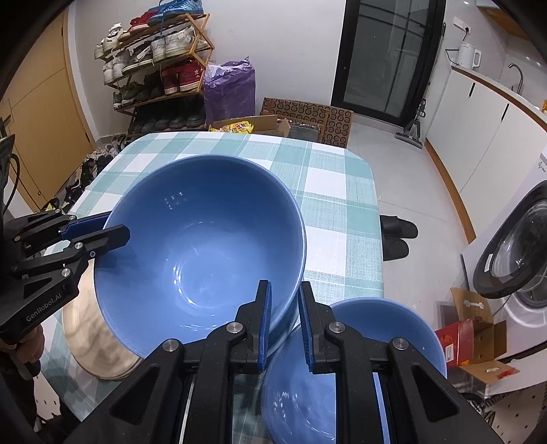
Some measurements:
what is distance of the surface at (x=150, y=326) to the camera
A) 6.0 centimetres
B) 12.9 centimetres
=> B
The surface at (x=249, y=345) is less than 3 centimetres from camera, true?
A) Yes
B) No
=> B
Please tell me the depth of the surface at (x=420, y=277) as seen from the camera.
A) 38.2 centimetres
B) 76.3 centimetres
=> B
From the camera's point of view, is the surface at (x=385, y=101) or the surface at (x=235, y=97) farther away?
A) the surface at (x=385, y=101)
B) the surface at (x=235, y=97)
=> A
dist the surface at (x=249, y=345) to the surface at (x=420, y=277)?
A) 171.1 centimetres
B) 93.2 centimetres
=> B
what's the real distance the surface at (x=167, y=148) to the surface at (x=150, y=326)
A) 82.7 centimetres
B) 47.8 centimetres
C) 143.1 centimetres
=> B
